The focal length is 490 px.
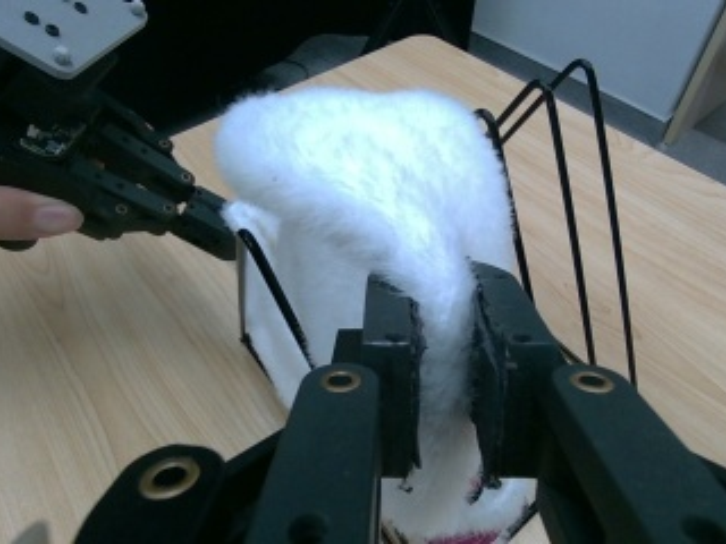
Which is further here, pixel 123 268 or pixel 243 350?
pixel 123 268

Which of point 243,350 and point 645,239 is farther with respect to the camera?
point 645,239

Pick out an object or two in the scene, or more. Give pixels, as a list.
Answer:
- hat (370, 180)

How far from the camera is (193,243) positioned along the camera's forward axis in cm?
26.6

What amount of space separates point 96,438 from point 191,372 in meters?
0.061

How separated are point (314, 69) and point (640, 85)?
1027mm

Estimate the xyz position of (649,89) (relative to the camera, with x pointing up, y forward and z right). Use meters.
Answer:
(0.504, 1.300, 0.791)

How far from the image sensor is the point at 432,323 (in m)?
0.093

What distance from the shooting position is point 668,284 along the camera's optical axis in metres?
0.335

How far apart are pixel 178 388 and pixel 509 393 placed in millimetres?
277

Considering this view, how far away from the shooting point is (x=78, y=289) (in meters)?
0.368

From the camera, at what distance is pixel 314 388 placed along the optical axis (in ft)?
0.219

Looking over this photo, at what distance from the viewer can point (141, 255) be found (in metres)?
0.386

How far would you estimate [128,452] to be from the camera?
287 millimetres

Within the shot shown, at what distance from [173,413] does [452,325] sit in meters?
0.255

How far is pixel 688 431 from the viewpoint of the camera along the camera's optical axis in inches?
10.61

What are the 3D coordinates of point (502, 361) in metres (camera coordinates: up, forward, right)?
(-0.014, 0.076, 0.022)

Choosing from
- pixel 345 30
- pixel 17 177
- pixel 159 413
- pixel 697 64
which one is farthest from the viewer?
pixel 345 30
